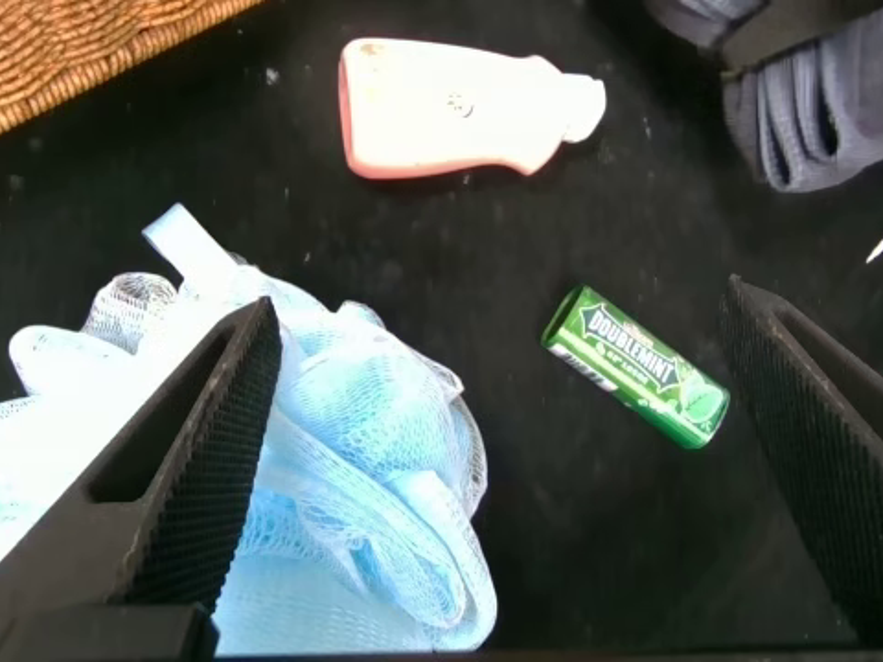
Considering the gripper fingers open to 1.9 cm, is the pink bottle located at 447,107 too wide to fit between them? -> Yes
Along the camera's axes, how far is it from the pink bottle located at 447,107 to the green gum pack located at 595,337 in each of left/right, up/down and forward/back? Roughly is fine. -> Right: 6 cm, down: 9 cm and forward: 1 cm
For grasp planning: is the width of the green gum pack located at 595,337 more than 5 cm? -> No
